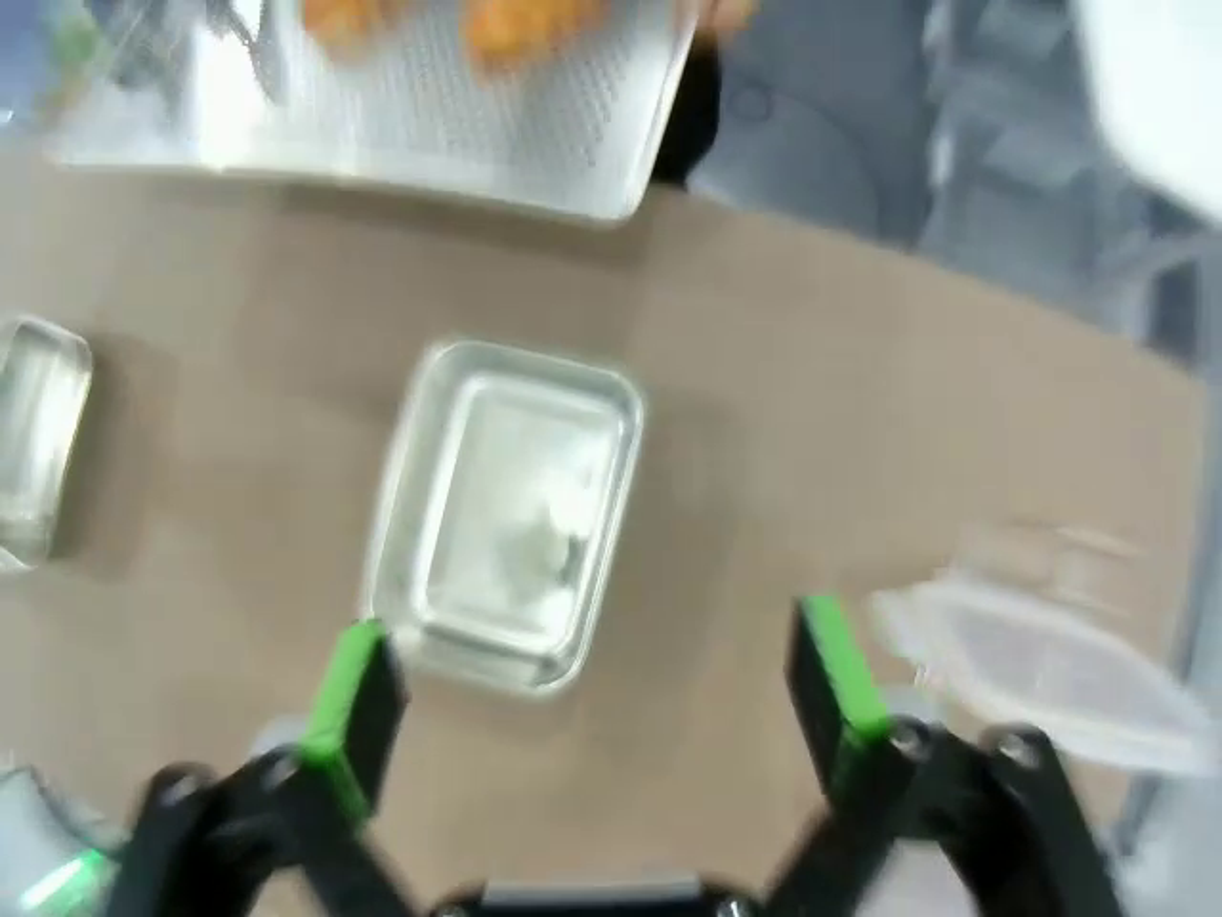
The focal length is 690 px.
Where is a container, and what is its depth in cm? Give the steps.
Pixel: (516, 447)
Edge pixels: (460, 674), (537, 353)
Apparent span = √((537 - 460)² + (674 - 353)²) = 330 px
Actual span ≈ 20.9 cm
Depth = focal length × actual span / apparent span = 690 × 20.9 / 330 = 43.7 cm
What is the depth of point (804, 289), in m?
0.441
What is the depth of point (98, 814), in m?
0.410
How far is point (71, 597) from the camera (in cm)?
43.3
